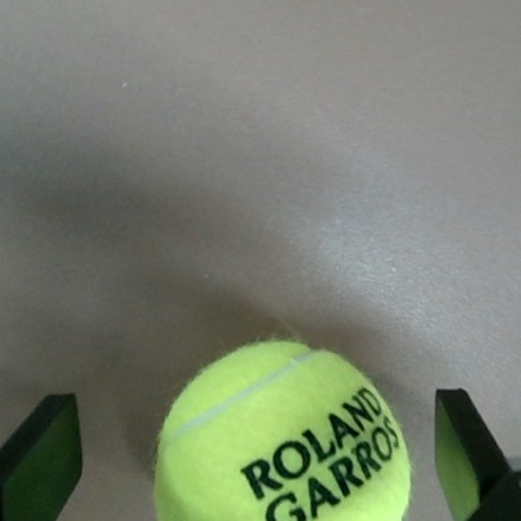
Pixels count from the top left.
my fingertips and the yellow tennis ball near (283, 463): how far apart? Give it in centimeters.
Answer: Approx. 2.8 cm.
